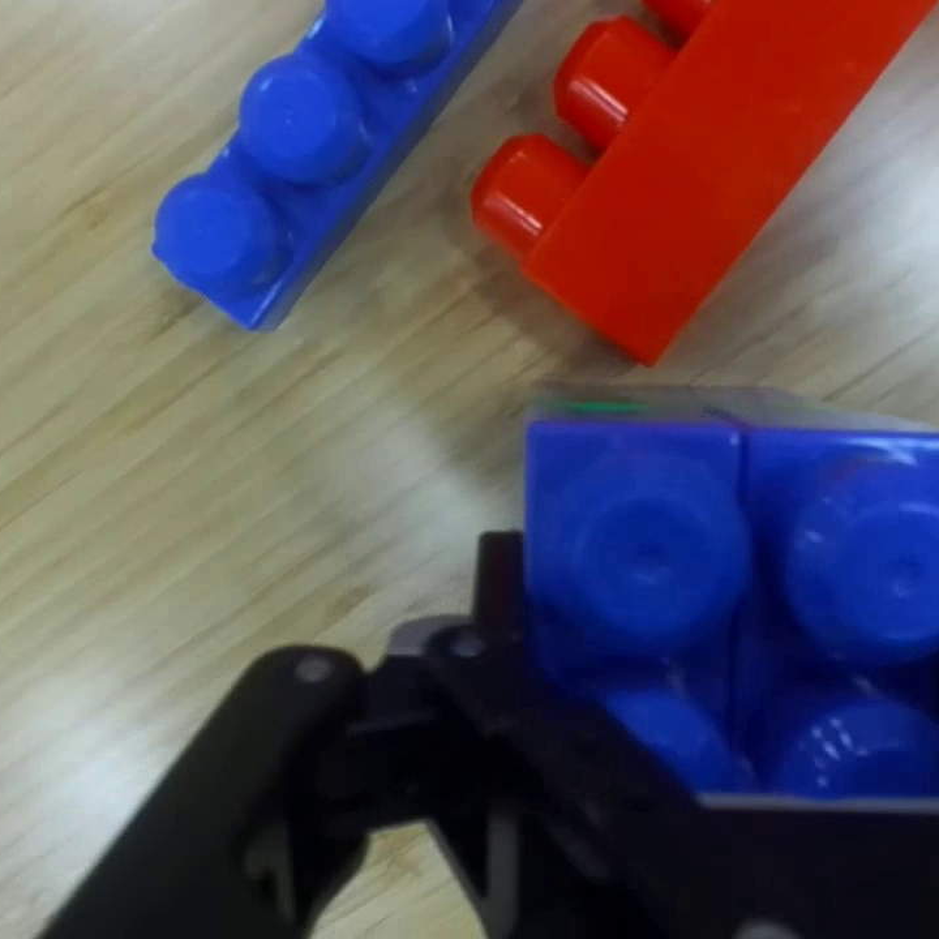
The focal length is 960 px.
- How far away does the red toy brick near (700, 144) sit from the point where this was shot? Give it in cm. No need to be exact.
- About 21 cm
